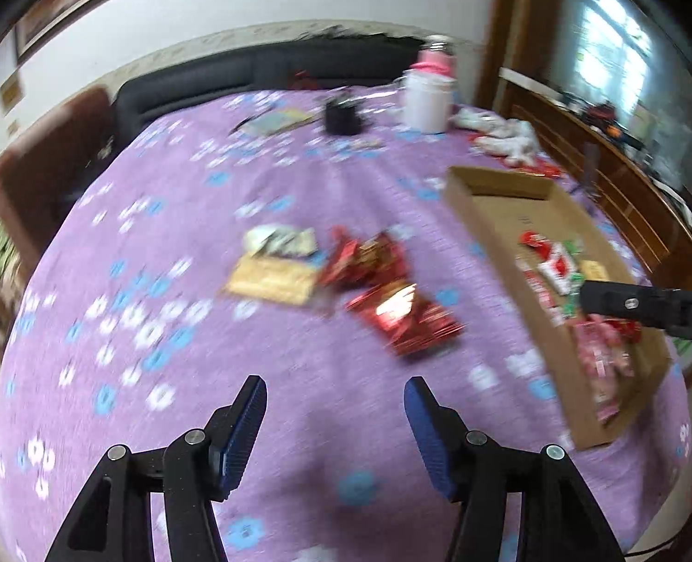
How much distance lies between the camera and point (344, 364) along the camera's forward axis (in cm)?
18.1

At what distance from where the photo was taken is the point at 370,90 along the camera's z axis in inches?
16.23

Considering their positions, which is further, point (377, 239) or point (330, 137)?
point (330, 137)

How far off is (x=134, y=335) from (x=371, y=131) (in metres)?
0.42

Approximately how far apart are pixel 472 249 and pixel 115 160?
0.61 metres

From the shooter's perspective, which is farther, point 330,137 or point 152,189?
point 330,137

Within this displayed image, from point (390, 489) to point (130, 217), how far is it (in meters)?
0.38

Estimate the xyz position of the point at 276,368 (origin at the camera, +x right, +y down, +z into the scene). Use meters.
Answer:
(-0.046, 0.057, 0.175)

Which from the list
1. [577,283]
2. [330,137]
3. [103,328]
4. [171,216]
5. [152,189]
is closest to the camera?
[103,328]

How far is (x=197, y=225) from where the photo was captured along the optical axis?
258mm

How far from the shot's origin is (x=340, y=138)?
15.26 inches

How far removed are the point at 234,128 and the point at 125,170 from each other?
204mm

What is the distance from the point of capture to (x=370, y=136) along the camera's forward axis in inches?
15.59

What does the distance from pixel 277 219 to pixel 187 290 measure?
108 mm

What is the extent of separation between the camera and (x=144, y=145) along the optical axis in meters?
0.40

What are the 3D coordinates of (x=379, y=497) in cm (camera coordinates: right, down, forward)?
(2.1, 12.2, 12.7)

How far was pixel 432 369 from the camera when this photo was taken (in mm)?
181

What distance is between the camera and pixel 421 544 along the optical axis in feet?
0.35

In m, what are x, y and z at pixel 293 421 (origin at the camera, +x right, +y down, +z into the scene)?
(-0.032, 0.084, 0.154)

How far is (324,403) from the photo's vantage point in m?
0.16

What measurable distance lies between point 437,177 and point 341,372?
0.28 meters

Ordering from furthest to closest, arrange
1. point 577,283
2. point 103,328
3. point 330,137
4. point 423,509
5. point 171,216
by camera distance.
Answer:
point 330,137, point 171,216, point 577,283, point 103,328, point 423,509

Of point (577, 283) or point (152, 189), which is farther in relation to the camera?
point (152, 189)
